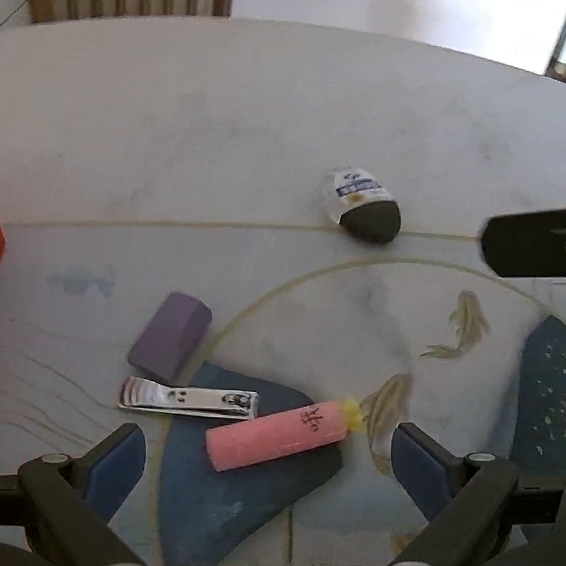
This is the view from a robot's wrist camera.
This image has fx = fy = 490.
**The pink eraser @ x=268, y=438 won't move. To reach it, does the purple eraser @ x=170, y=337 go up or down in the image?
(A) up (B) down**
B

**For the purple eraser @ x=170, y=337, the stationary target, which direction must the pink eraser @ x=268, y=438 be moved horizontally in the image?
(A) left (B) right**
A

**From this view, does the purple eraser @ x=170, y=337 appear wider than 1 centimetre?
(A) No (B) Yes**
B

